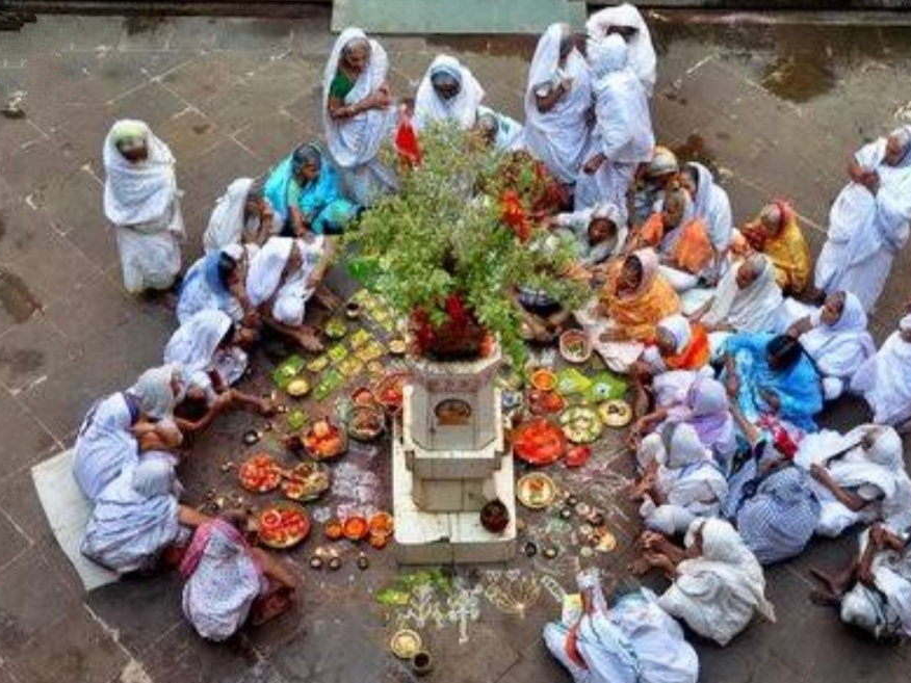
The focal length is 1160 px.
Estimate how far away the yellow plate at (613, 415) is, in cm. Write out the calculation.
Endpoints: (597, 410), (632, 410)
True size ~ 25.9 cm
Apparent size = 632 - 597 = 35 px
Distance = focal length * true size / apparent size = 1160 * 25.9 / 35 = 858.4 cm
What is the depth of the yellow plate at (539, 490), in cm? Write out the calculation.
Endpoints: (516, 490), (557, 490)
True size ~ 29.3 cm
Apparent size = 557 - 516 = 41 px
Distance = focal length * true size / apparent size = 1160 * 29.3 / 41 = 829.0 cm
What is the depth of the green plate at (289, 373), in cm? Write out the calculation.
Endpoints: (273, 382), (303, 358)
True size ~ 29.1 cm
Apparent size = sqrt((303 - 273)**2 + (382 - 358)**2) = 38 px
Distance = focal length * true size / apparent size = 1160 * 29.1 / 38 = 888.3 cm
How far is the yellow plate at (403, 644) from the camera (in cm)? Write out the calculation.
Endpoints: (388, 645), (423, 645)
True size ~ 22.2 cm
Apparent size = 423 - 388 = 35 px
Distance = focal length * true size / apparent size = 1160 * 22.2 / 35 = 735.8 cm
